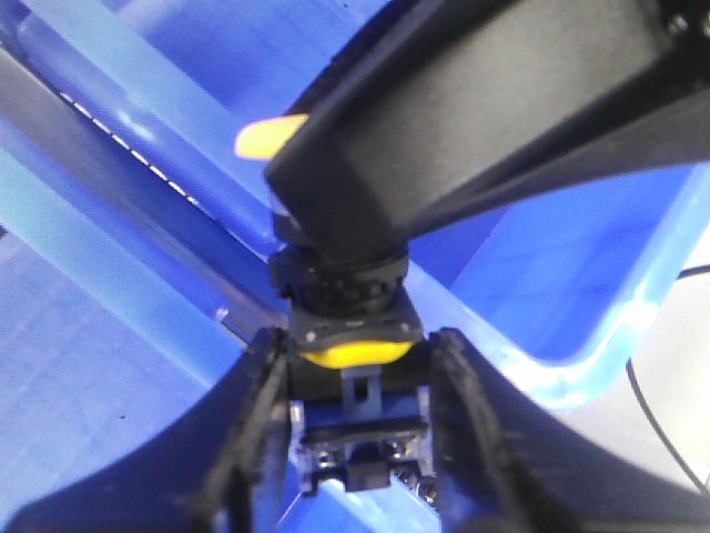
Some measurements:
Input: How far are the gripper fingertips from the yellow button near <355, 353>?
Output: It measures 1.3 cm.
